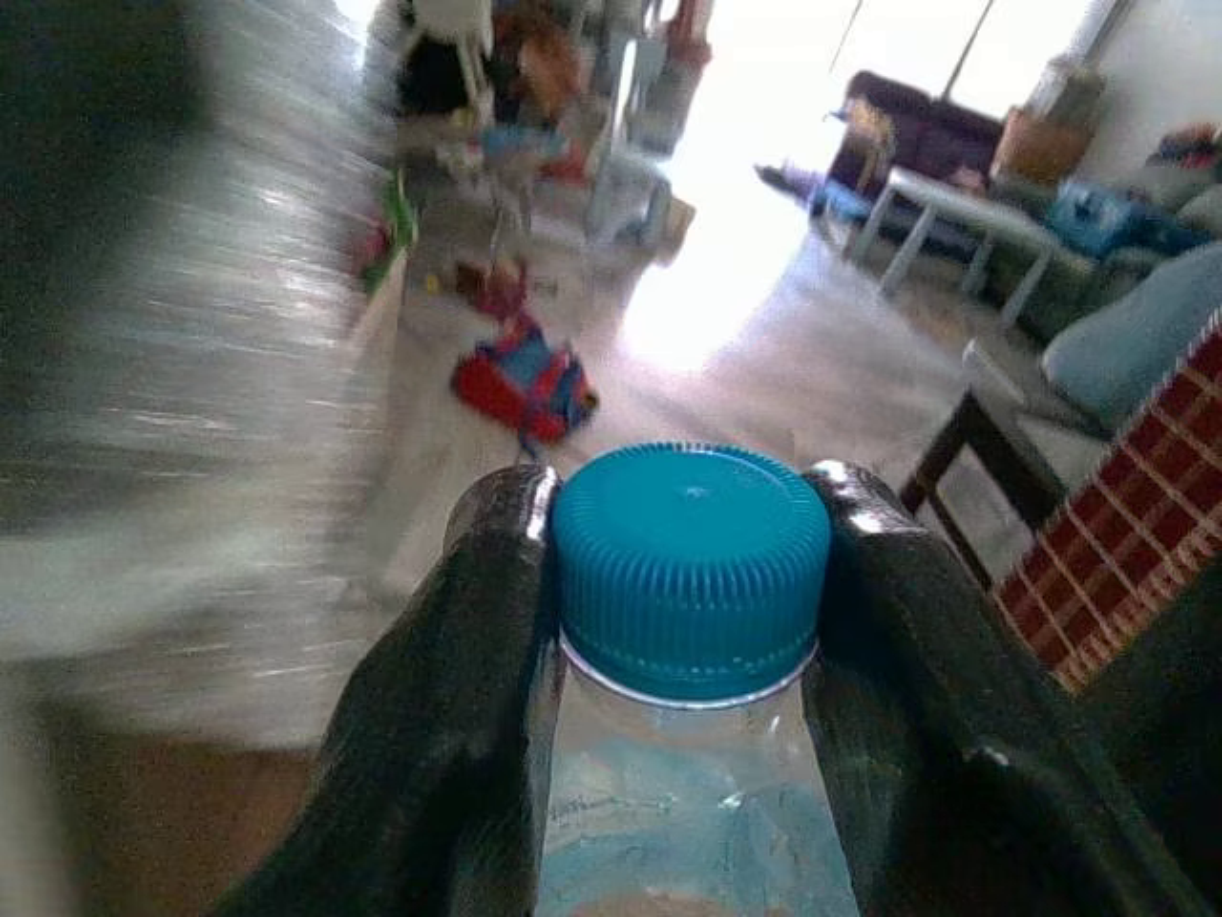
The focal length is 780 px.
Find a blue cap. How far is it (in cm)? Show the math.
Position in the image: (694, 545)
Edges: (560, 572), (823, 572)
Apparent span = 823 - 560 = 263 px
Physical span ≈ 2.6 cm
Depth = focal length * physical span / apparent span = 780 * 2.6 / 263 = 7.7 cm
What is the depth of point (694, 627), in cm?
7.2
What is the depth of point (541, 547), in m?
0.076
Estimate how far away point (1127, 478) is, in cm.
81.8
